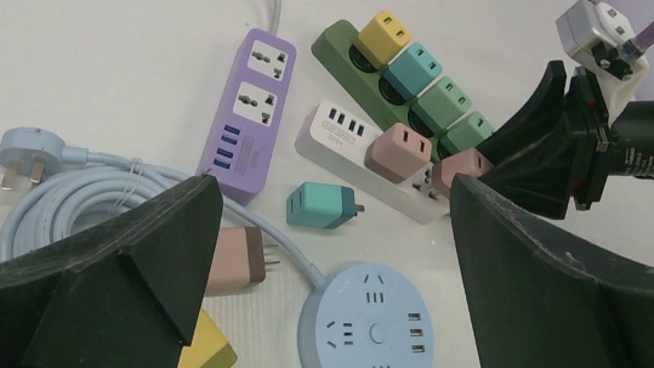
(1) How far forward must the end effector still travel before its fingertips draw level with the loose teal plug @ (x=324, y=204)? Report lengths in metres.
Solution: Roughly 0.107m.
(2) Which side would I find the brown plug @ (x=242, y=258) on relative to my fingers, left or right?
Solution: My answer: left.
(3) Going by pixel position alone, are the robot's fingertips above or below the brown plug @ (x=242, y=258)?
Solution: The robot's fingertips appear above the brown plug @ (x=242, y=258) in the camera image.
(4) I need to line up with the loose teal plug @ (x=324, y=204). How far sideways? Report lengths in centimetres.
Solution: My estimate is 1.7cm left.
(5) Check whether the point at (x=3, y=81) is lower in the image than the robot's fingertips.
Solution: No.
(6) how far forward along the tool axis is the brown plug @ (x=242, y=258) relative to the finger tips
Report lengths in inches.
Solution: That'd be 2.2in.
